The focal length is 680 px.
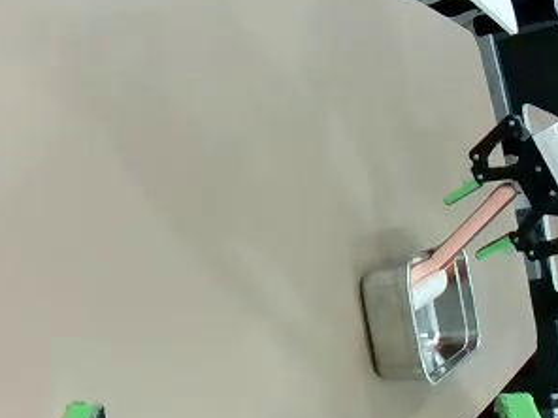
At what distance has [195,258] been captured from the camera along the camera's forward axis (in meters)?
0.46

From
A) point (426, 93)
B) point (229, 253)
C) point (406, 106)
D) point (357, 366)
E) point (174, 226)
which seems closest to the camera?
point (174, 226)

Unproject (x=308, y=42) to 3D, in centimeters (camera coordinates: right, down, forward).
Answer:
(2.8, -16.3, 65.4)

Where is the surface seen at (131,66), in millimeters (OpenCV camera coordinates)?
(-98, -95, 442)

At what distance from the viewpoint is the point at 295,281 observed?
0.56 metres

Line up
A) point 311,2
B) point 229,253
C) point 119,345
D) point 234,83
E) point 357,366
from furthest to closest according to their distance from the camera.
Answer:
point 311,2
point 357,366
point 234,83
point 229,253
point 119,345

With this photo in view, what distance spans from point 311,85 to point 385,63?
0.20m

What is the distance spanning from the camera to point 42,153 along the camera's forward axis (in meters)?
0.37

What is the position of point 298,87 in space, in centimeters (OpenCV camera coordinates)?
(1.8, -11.1, 61.9)

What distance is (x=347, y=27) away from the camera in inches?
29.10

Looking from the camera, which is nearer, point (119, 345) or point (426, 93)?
point (119, 345)

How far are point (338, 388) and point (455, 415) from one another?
28.5cm

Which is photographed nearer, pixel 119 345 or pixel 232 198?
pixel 119 345

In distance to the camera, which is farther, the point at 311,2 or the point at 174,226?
the point at 311,2

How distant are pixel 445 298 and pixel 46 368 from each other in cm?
52.7

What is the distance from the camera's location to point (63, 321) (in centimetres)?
35.9

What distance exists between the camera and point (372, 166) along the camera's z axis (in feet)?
2.36

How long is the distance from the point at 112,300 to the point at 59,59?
0.483ft

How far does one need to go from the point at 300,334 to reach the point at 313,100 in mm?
223

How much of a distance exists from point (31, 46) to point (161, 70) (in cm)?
11.3

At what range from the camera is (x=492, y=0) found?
1.51 m

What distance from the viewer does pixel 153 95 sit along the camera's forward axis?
0.46 metres

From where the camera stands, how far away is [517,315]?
1.09 metres
